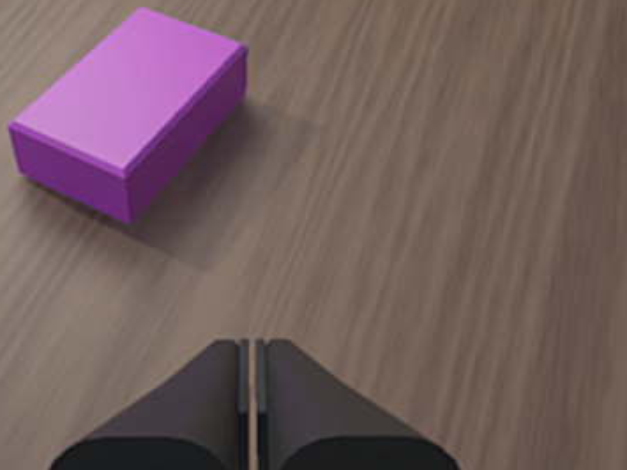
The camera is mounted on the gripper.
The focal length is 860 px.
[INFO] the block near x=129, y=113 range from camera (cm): 20.3
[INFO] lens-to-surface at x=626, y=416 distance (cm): 18.2
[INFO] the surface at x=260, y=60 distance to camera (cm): 24.9
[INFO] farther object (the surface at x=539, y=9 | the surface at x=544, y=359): surface at x=539, y=9
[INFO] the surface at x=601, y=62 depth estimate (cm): 25.9
